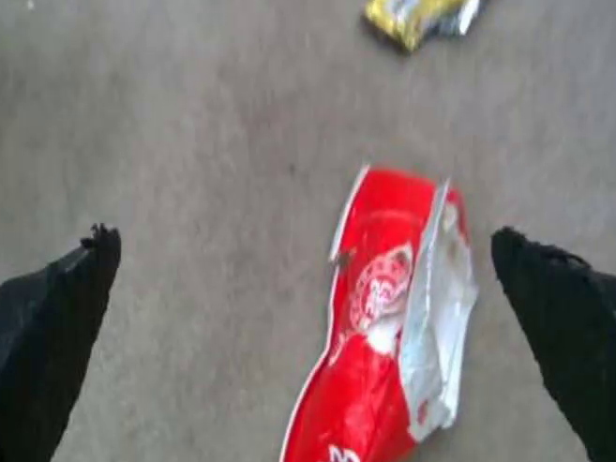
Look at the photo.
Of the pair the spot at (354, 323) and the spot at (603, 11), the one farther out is the spot at (603, 11).
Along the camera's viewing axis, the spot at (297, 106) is 37.1 cm out.
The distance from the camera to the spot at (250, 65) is 39.7 cm.
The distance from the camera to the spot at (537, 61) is 36.0 cm.
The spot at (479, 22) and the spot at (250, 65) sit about 18.9 cm from each other.
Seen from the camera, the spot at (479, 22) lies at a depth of 38.3 cm.
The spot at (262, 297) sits 30.8 cm from the camera.
